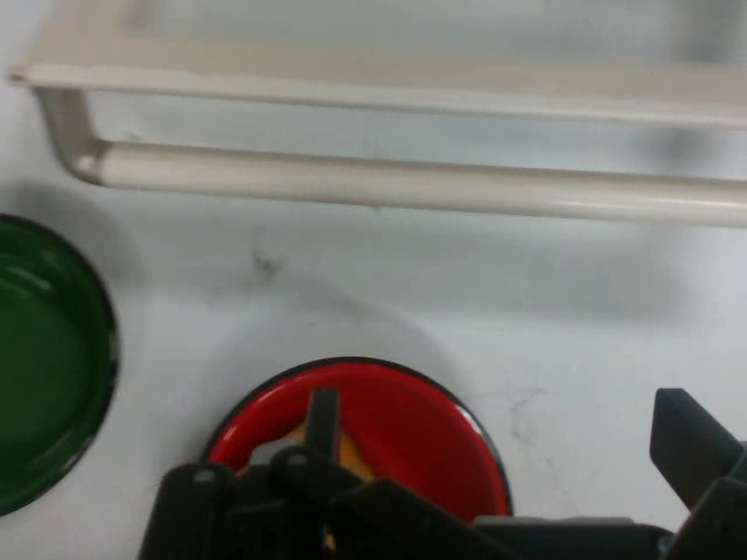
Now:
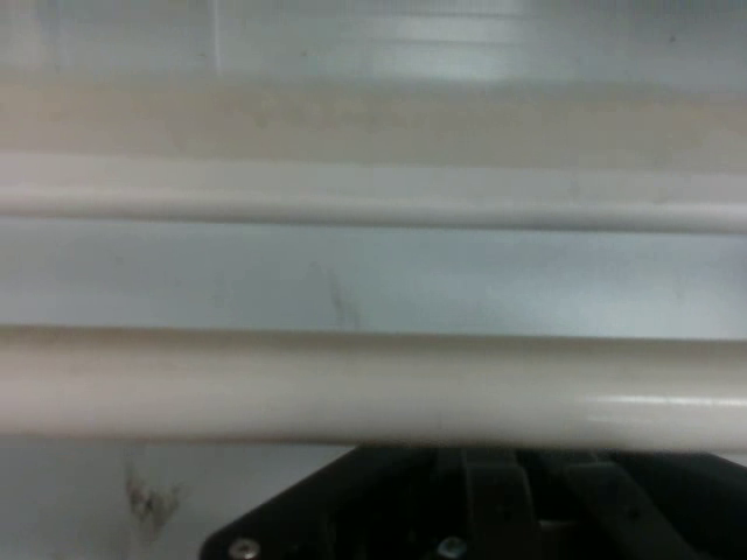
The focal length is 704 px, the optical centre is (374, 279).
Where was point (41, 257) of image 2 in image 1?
[196, 119]
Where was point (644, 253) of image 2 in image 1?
[573, 132]
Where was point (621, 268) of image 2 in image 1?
[557, 141]
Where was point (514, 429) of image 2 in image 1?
[446, 200]
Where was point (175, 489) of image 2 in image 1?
[280, 258]
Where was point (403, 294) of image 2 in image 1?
[417, 153]
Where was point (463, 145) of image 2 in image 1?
[428, 79]
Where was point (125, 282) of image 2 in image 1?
[247, 138]
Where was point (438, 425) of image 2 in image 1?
[415, 197]
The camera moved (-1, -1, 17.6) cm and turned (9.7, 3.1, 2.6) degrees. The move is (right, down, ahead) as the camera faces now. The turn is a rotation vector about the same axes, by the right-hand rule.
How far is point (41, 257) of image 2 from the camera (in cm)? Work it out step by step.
Match in image 1: (196, 119)
Lens distortion: small
Corrected for the turn = (196, 119) rotated by (-9.7, -3.1, -2.6) degrees = (155, 248)
Shift in x = 155 - 41 = 114 px
Pixels from centre = 155 - 374 = -219 px
Depth = (focal length * move right - pixels from centre * move ahead) / shift = (704 * (-1) - (-219) * 17.6) / 114 = (-704 - (-3854.4)) / 114 = 3150.4 / 114 = 27.6 cm
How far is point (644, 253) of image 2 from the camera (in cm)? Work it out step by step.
Match in image 1: (573, 132)
Lens distortion: small
Corrected for the turn = (573, 132) rotated by (-9.7, -3.1, -2.6) degrees = (525, 247)
Shift in x = 525 - 644 = -119 px
Pixels from centre = 525 - 374 = 151 px
Depth = (focal length * move right - pixels from centre * move ahead) / shift = (704 * (-1) - 151 * 17.6) / (-119) = (-704 - 2657.6) / (-119) = -3361.6 / (-119) = 28.2 cm
